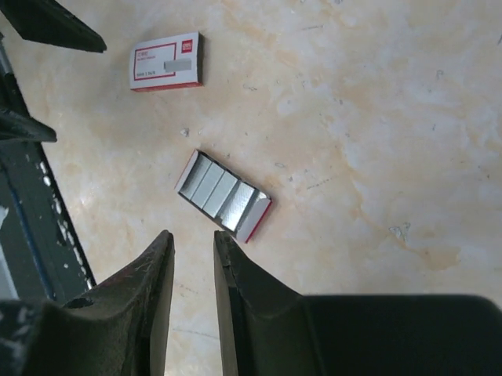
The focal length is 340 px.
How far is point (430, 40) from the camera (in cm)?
19.7
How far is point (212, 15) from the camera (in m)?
0.266
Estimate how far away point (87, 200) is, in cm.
34.3
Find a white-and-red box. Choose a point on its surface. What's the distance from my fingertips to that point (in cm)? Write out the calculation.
Where the fingertips would meet: at (195, 237), depth ≈ 14.9 cm
White-and-red box: at (165, 59), depth ≈ 27.4 cm
Forward = object depth - fingertip depth = 27.4 - 14.9 = 12.5 cm
Right of the fingertips ≈ -2.7 cm
Down from the fingertips ≈ -12.7 cm
Distance = sqrt(forward^2 + right^2 + down^2) = sqrt(12.5^2 + (-2.7)^2 + (-12.7)^2) = 18.0 cm
